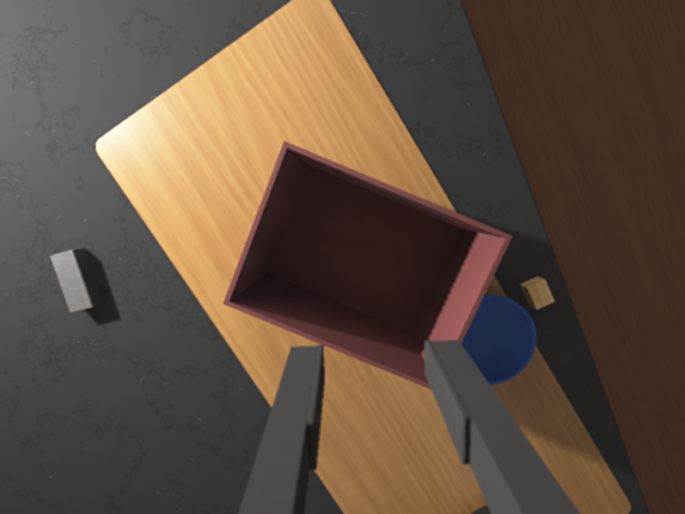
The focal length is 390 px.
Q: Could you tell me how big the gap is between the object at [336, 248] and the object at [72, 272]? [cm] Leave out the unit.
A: 18.1
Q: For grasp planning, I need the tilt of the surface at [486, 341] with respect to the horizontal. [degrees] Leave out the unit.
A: 0
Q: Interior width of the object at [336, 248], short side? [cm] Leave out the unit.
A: 11.9
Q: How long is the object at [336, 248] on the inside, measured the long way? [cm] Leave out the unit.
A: 16.5
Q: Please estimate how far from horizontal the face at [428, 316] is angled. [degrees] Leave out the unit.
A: 89
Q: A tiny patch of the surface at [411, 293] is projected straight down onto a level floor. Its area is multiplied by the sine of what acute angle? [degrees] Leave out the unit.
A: 90
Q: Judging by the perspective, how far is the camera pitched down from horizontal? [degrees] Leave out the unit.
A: 82
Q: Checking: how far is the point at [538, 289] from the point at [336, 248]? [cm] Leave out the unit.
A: 20.6
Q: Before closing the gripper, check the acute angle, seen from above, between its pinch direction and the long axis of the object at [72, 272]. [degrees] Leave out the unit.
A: 78
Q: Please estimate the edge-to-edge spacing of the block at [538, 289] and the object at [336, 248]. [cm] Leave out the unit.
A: 7.8
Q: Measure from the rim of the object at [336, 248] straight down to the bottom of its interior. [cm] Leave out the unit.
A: 12.3
